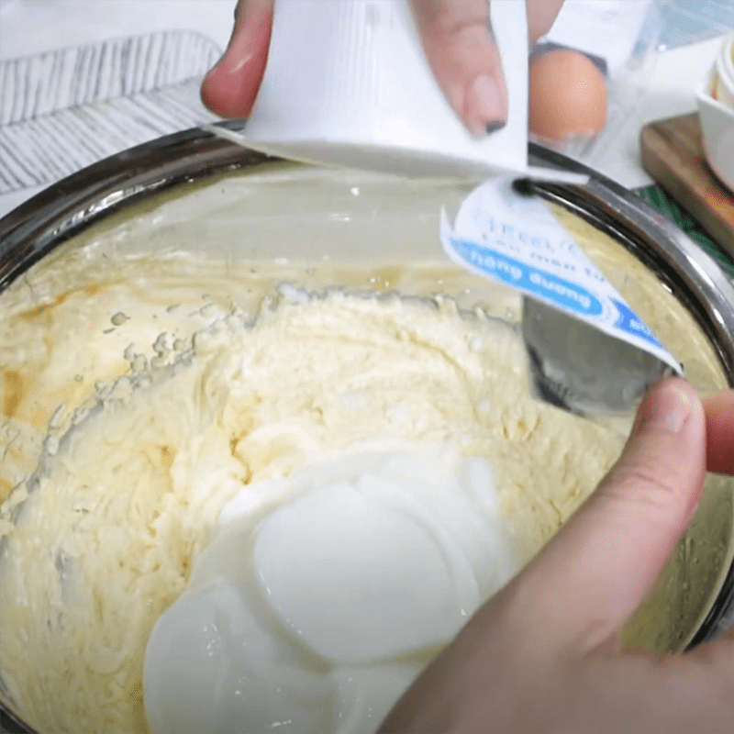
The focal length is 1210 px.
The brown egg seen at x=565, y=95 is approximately 39 mm in width.
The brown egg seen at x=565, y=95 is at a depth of 546 mm.
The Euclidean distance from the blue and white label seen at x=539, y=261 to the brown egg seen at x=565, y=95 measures 226 mm.
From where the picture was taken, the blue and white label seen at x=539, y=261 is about 343 mm away.
